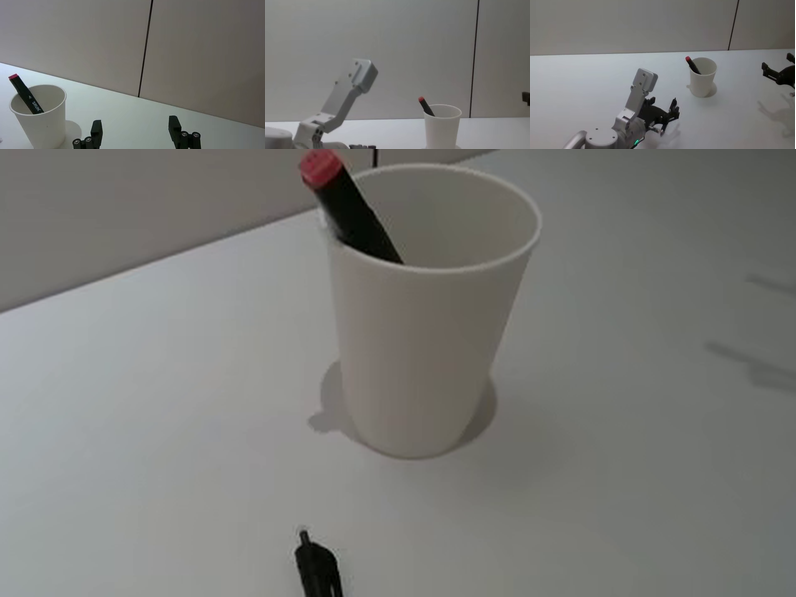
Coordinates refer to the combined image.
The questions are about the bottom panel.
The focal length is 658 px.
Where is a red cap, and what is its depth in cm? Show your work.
Location: (321, 166)
Opposite edges: (305, 181), (333, 153)
Size in the image = sqrt((333 - 305)**2 + (181 - 153)**2) = 40 px
True size ~ 1.3 cm
Distance from the camera = focal length * true size / size in the image = 658 * 1.3 / 40 = 21.4 cm
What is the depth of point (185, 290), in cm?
41.2
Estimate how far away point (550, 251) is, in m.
0.455
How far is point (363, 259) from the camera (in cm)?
23.6
